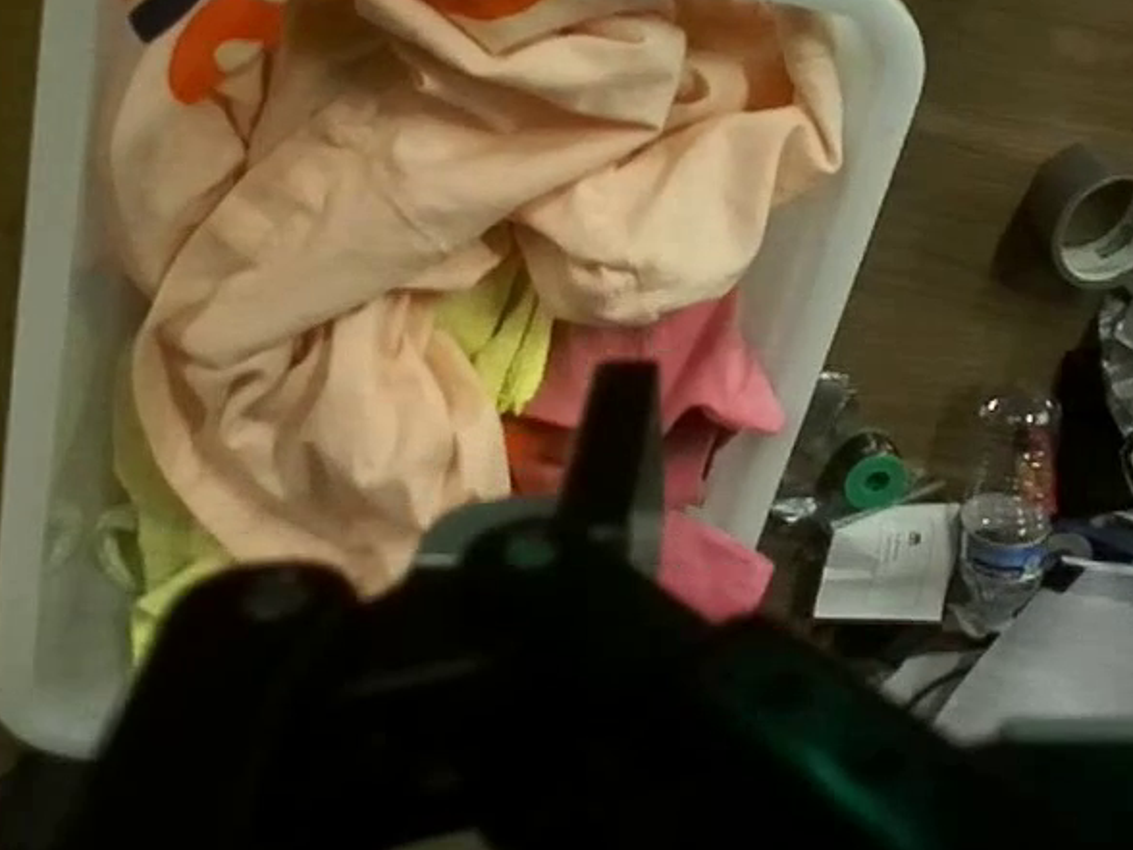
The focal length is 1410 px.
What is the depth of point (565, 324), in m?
0.520
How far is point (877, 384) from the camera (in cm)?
99.9
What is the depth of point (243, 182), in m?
0.476
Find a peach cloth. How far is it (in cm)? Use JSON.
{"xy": [417, 101], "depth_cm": 46.9}
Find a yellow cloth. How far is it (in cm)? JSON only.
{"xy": [494, 318], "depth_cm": 51.1}
